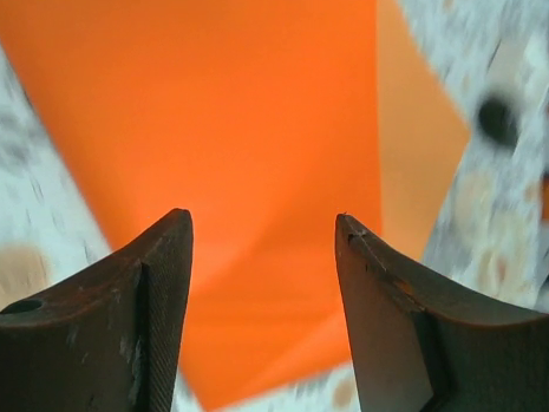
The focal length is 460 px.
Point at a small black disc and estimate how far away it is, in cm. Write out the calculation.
Location: (497, 119)
Endpoints: (492, 142), (505, 102)
Span in pixels = √((505 - 492)² + (142 - 102)²) = 42 px
Actual span ≈ 5.7 cm
Depth = focal length · actual span / span in pixels = 460 · 5.7 / 42 = 62.4 cm
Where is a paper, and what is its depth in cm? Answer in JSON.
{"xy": [217, 54], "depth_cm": 30.2}
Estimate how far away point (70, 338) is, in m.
0.06
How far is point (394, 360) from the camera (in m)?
0.07
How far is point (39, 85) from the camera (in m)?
0.29
